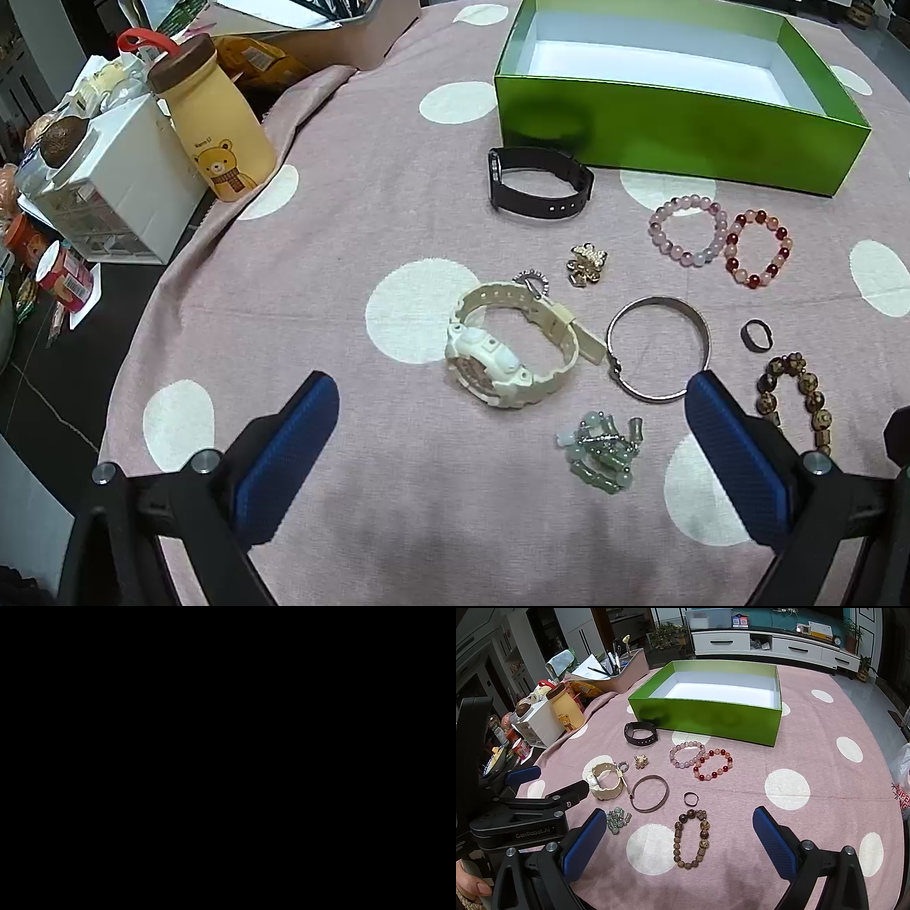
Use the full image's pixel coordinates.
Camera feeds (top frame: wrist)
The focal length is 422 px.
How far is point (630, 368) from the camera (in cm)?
20.9
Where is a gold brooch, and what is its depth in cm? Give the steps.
Position in the image: (587, 264)
Endpoints: (577, 287), (592, 245)
Size in pixels = √((592 - 577)² + (287 - 245)²) = 45 px
True size ≈ 2.7 cm
Depth = focal length · true size / size in pixels = 422 · 2.7 / 45 = 25.3 cm
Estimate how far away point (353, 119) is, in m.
0.359
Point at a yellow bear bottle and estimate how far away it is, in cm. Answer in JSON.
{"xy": [215, 126], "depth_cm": 26.0}
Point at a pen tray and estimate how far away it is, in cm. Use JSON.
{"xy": [352, 11], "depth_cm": 38.5}
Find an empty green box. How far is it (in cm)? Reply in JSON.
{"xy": [674, 133], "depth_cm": 25.9}
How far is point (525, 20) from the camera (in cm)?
33.3
